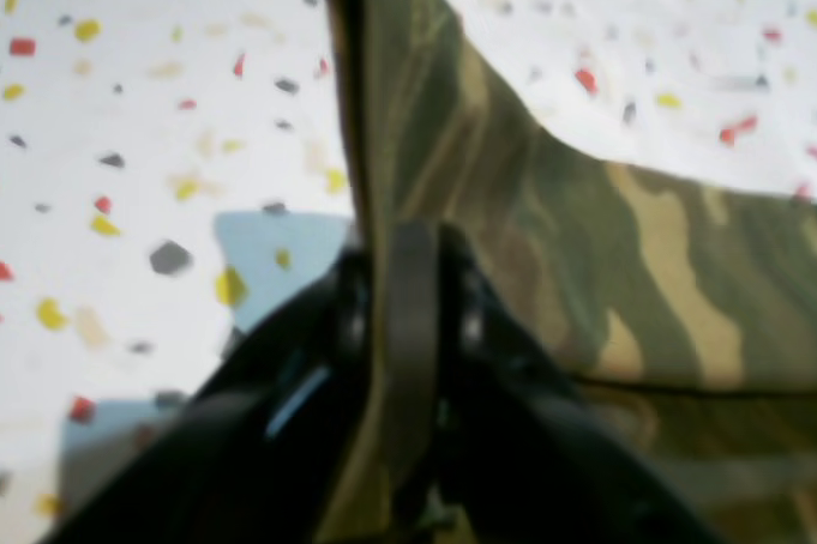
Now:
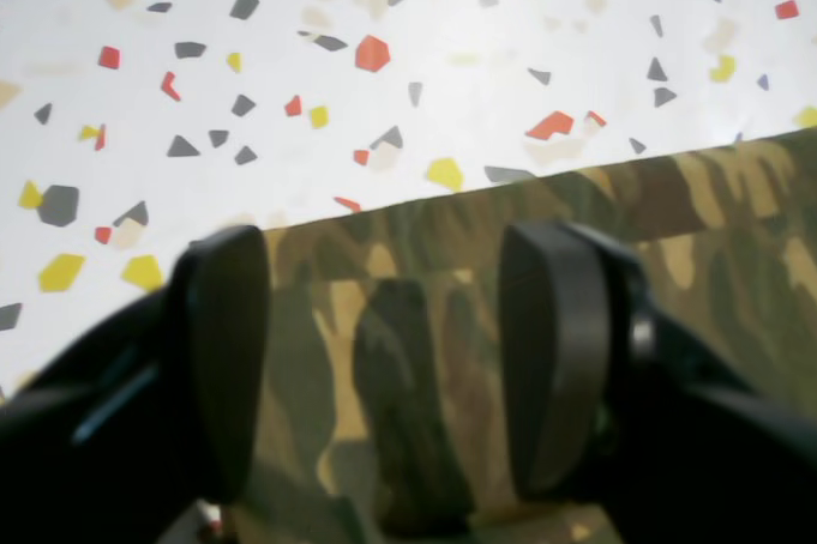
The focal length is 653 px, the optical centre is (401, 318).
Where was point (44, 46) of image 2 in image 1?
[9, 399]
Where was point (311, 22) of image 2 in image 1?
hidden
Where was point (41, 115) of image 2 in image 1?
out of view
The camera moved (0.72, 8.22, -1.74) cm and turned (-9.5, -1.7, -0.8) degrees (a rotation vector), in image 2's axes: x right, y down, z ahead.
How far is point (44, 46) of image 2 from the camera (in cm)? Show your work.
Same point in image 1: (9, 399)
Lens distortion: small
Corrected for the turn = (9, 399) rotated by (9.5, 1.7, 0.8) degrees = (37, 285)
Shift in y = 285 - 46 = 239 px
Pixels from centre = 285 - 318 = -33 px
Depth = (focal length * move down - pixels from centre * move ahead) / shift = (653 * 8.22 - (-33) * (-1.74)) / 239 = (5367.66 - 57.42) / 239 = 5310.24 / 239 = 22.2 cm
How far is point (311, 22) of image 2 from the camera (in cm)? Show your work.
Same point in image 1: hidden, so can't triangulate
Estimated depth: about 22.7 cm
